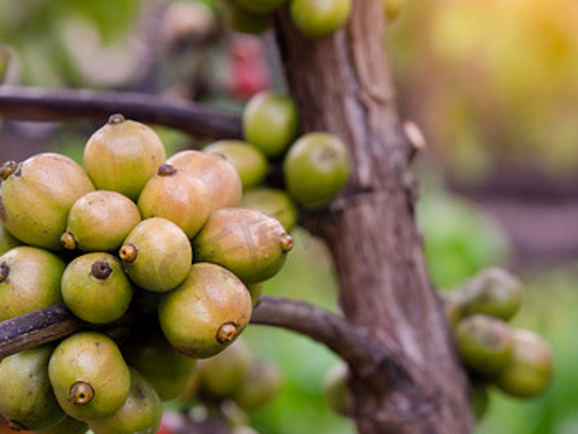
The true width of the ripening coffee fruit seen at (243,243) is 1.0 cm.
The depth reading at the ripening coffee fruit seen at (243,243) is 19.3 cm.
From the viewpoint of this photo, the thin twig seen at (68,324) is 19.0 cm away.
